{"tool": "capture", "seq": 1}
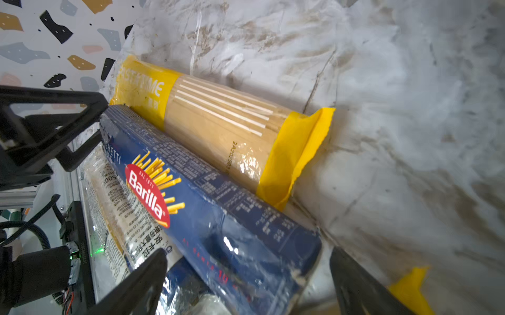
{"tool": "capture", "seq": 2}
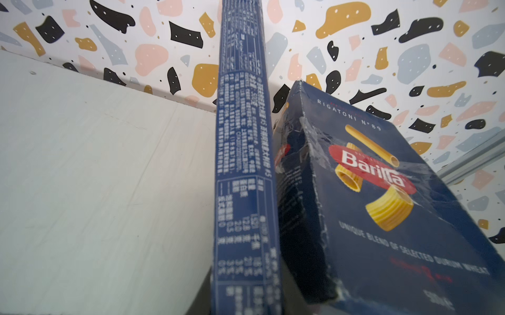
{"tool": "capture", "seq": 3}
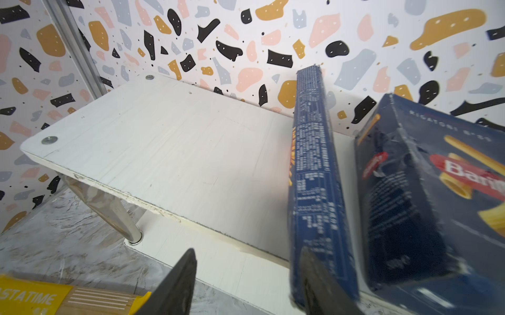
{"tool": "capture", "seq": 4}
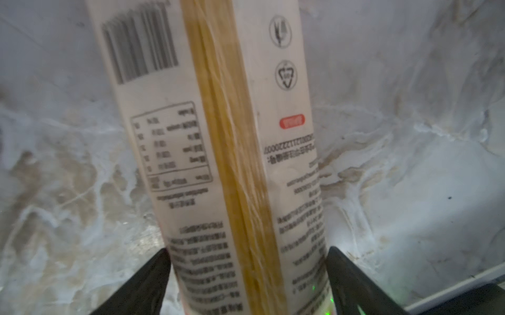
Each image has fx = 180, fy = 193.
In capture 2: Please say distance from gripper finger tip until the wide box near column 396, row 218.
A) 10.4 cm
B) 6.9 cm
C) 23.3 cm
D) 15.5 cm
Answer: A) 10.4 cm
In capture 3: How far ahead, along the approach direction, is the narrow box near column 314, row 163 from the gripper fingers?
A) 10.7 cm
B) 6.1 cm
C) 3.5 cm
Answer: B) 6.1 cm
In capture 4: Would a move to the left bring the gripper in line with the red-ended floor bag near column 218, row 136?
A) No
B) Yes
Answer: B) Yes
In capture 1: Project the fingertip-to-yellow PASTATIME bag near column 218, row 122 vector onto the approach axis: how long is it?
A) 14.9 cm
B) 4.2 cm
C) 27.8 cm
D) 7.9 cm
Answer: D) 7.9 cm
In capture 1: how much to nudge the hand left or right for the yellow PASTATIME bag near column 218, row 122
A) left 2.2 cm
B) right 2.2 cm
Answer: A) left 2.2 cm
